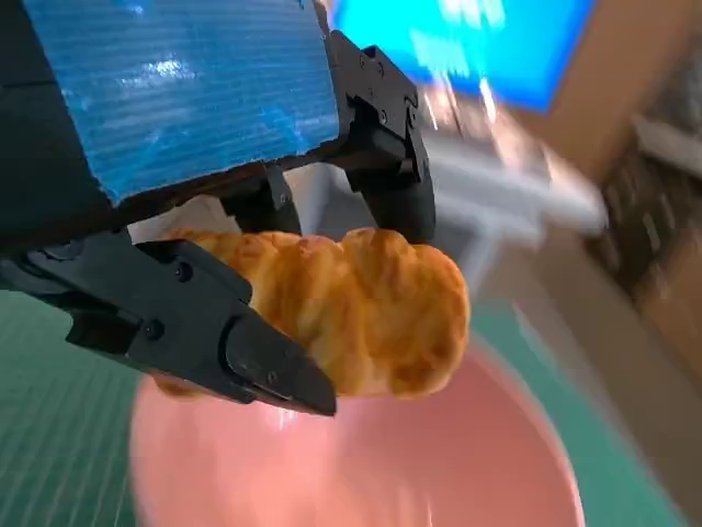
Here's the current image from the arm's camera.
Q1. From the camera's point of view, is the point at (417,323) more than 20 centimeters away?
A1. no

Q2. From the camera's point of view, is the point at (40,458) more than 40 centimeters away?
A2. no

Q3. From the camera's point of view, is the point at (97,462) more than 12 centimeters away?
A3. yes

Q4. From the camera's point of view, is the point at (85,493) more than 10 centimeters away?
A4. yes

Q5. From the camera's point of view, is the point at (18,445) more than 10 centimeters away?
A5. yes

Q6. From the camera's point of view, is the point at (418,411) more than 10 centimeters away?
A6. yes

